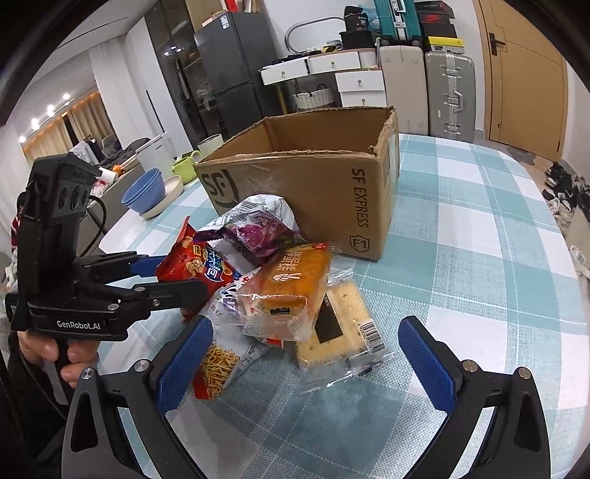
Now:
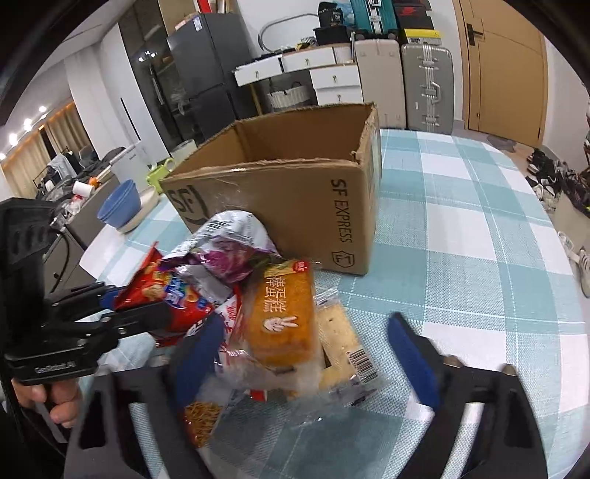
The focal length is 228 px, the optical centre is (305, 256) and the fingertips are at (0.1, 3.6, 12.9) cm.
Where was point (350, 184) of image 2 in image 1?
[367, 173]
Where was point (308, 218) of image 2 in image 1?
[331, 203]
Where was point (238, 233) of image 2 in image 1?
[272, 211]
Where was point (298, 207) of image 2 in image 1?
[322, 192]
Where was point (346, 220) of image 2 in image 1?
[363, 205]
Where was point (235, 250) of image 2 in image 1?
[268, 226]
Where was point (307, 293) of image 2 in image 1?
[320, 262]
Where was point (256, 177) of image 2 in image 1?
[287, 164]
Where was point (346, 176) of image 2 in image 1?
[364, 166]
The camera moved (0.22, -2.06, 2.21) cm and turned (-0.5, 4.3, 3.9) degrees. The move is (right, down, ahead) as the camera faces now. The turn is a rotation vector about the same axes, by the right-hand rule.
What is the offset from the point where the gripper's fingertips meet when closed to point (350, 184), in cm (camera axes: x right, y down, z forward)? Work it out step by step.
Same point in image 1: (367, 173)
Lens distortion: too large to triangulate
Estimated depth ~ 14.7 cm
Right of the camera ~ 3.0 cm
Down from the camera ~ -4.9 cm
From the fingertips = (right, down, depth) - fingertips = (3.0, -4.9, 14.7) - (0.1, 3.6, 12.9) = (2.9, -8.5, 1.8) cm
Is that point where the fingertips would close? no
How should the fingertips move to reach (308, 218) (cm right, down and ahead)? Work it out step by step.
Same point in image 1: (331, 203)
Lens distortion: small
Without the rotation = (331, 203) rotated by (0.5, -4.3, -3.9) degrees = (310, 200)
Parallax in y = 200 - 218 = -18 px
Pixels from centre = 200 - 256 = -56 px
Depth = (focal length * move down - pixels from centre * move ahead) / parallax = (228 * (-2.06) - (-56) * 2.21) / (-18) = (-469.68 - (-123.76)) / (-18) = -345.92 / (-18) = 19.2 cm
Right of the camera = (x - centre x) * depth / focal length = (308 - 305) * 19.2 / 228 = 0.3 cm
Down from the camera = (y - centre y) * depth / focal length = (218 - 256) * 19.2 / 228 = -3.2 cm
From the fingertips = (right, down, depth) - fingertips = (0.3, -3.2, 19.2) - (0.1, 3.6, 12.9) = (0.2, -6.8, 6.3) cm
Is that point where the fingertips would close? no
